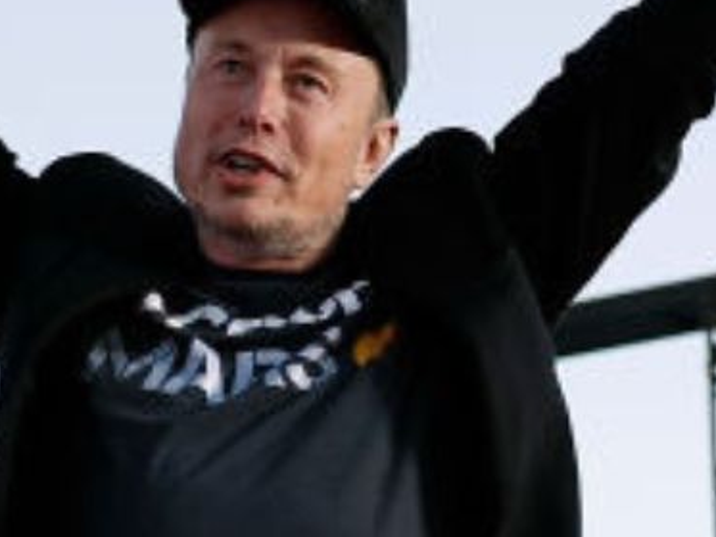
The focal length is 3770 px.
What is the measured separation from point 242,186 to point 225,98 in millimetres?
74

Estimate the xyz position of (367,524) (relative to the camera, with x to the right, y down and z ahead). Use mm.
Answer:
(7, 190, 2802)

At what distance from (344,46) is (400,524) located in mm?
399

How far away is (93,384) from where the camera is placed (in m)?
2.91

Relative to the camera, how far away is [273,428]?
285 centimetres

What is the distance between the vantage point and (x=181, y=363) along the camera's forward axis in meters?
2.91

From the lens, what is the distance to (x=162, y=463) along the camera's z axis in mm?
2828

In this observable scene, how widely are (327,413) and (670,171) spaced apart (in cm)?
40

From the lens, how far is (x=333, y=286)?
296 centimetres

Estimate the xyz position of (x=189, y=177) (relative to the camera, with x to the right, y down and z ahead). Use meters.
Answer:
(-0.13, -0.07, 2.94)

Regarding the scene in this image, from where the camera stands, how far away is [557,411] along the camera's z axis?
2929 mm

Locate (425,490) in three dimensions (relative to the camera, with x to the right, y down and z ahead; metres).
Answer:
(0.05, 0.17, 2.87)

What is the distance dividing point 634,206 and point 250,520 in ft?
1.58

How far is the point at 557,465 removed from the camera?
2910mm

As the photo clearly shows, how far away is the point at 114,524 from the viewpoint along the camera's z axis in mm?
2818

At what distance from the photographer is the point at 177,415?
286cm

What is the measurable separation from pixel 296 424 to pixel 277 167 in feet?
0.67

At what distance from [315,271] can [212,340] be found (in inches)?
4.5
